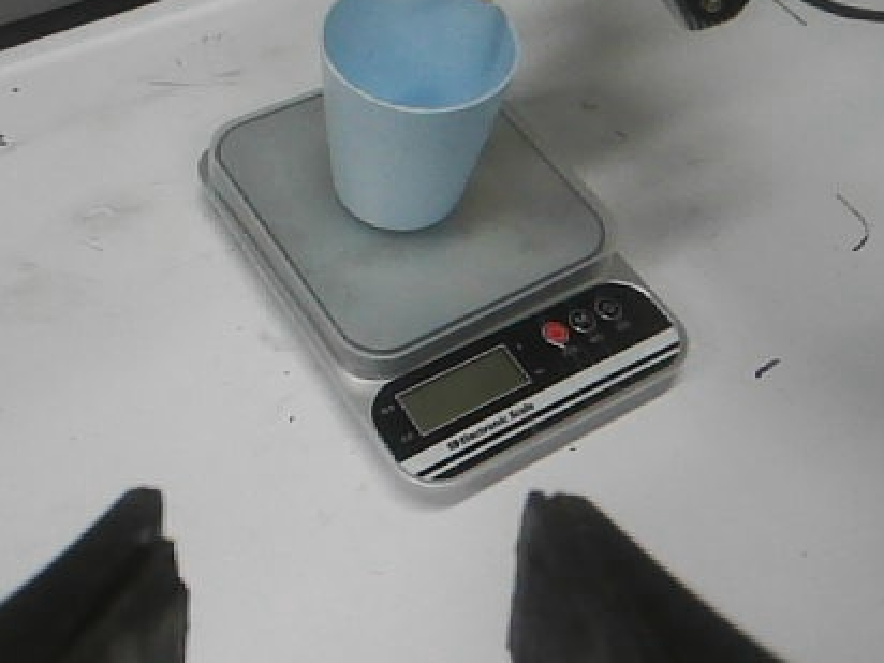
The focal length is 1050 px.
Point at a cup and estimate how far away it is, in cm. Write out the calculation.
Pixel: (419, 54)
Endpoints: (325, 104), (498, 104)
Apparent size = 498 - 325 = 173 px
Physical size: about 6.5 cm
Depth = focal length * physical size / apparent size = 1050 * 6.5 / 173 = 39.5 cm
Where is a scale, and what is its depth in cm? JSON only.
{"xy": [492, 333], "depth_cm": 43.8}
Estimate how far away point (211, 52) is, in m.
0.56
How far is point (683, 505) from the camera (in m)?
0.42
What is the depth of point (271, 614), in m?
0.39
